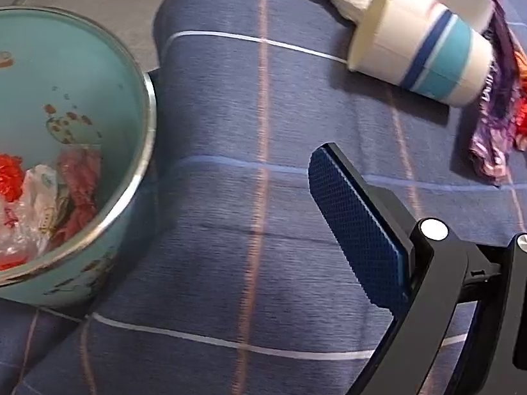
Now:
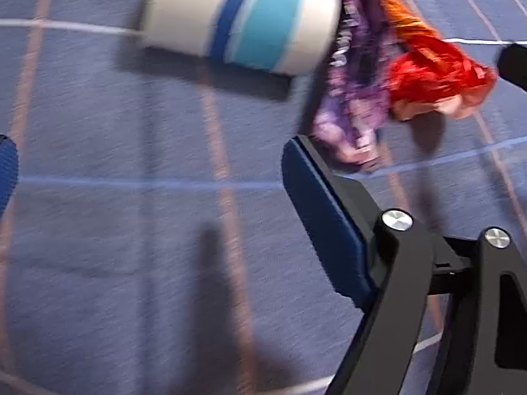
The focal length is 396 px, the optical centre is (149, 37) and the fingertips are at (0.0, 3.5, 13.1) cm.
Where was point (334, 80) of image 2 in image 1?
[483, 111]
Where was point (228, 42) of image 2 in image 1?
[420, 74]
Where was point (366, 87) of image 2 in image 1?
[501, 120]
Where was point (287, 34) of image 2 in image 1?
[459, 73]
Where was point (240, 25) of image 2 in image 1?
[429, 62]
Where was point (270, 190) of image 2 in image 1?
[440, 190]
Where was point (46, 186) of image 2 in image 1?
[291, 175]
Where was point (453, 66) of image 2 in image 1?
out of view
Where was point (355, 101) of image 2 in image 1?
[492, 130]
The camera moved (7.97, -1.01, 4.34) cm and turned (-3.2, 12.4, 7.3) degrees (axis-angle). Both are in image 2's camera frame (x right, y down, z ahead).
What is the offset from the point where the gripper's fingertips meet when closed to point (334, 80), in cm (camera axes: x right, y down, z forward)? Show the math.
In image 1: (483, 111)
Lens distortion: too large to triangulate
Depth by eye ≈ 18.0 cm
Right of the camera ≈ 9.2 cm
Down from the camera ≈ 2.1 cm
From the fingertips = (right, down, depth) - fingertips = (9.2, 2.1, 18.0) - (0.0, 3.5, 13.1) = (9.2, -1.4, 4.9) cm
Between the fingers? no
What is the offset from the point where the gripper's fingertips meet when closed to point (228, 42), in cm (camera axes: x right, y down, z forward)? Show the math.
In image 1: (420, 74)
Lens distortion: too large to triangulate
Depth by eye ≈ 18.3 cm
Right of the camera = (x - centre x) × depth / focal length = (228 - 149) × 18.3 / 396 = 3.7 cm
Down from the camera = (y - centre y) × depth / focal length = (42 - 37) × 18.3 / 396 = 0.2 cm
From the fingertips = (right, down, depth) - fingertips = (3.7, 0.2, 18.3) - (0.0, 3.5, 13.1) = (3.7, -3.3, 5.2) cm
Between the fingers? no
